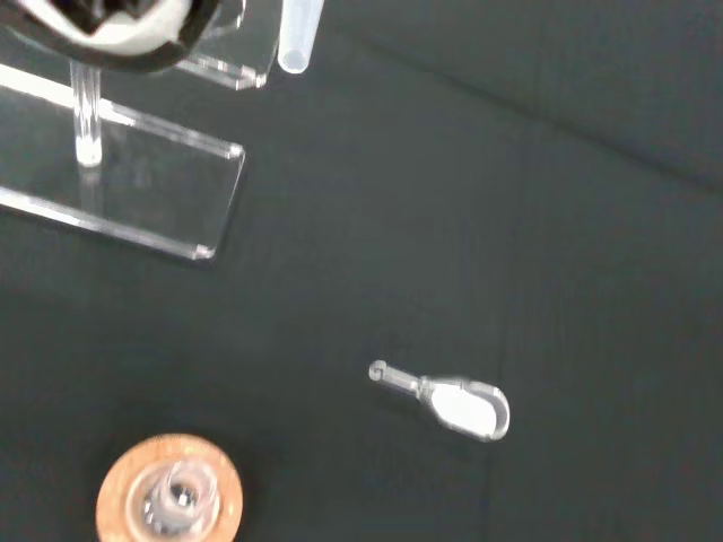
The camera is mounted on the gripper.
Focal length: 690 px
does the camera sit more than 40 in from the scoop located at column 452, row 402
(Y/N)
N
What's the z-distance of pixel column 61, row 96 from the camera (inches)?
19 in
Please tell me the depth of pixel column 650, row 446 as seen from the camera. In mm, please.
543 mm
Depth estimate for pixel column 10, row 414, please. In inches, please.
16 in
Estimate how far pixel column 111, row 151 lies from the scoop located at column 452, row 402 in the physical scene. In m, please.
0.30 m
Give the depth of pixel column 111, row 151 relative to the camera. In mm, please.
489 mm
